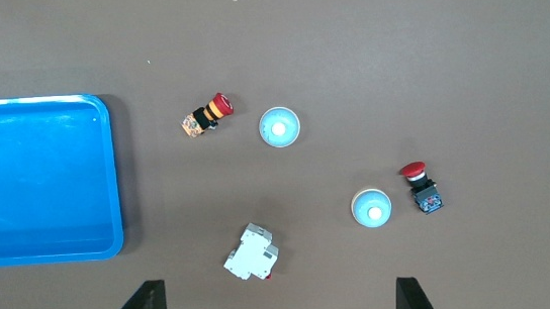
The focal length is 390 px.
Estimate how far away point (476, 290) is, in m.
0.66
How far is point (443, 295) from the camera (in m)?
0.66
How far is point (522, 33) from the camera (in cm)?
61.4
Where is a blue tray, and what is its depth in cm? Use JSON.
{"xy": [49, 185], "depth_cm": 63.4}
